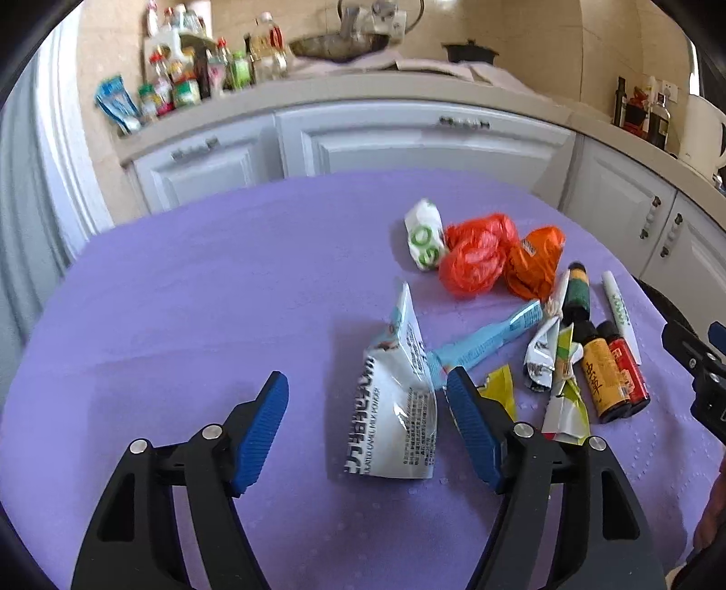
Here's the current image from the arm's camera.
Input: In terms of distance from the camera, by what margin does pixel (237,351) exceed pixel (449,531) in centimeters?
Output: Pixel (237,351) is more remote from the camera than pixel (449,531) by 7.7 cm.
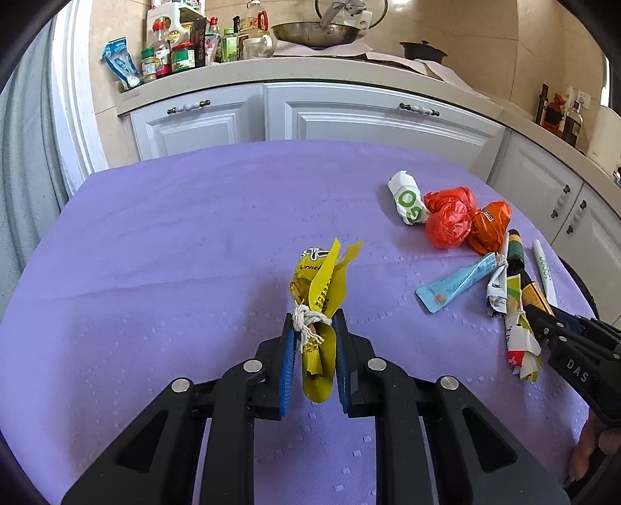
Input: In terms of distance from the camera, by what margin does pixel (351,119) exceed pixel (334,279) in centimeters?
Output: Pixel (351,119) is more remote from the camera than pixel (334,279) by 38.9 cm.
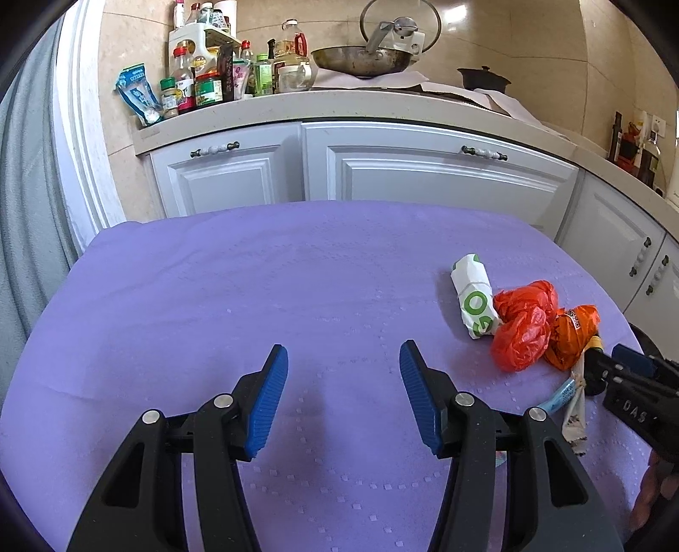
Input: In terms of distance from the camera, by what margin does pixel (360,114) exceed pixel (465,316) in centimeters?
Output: Pixel (360,114) is more remote from the camera than pixel (465,316) by 26.0 cm.
